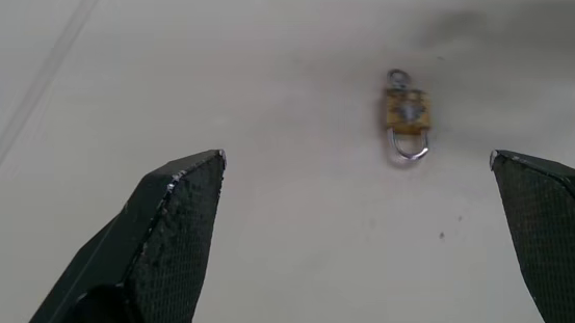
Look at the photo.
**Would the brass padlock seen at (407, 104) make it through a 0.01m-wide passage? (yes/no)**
No.

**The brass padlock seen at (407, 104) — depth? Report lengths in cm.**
20.7

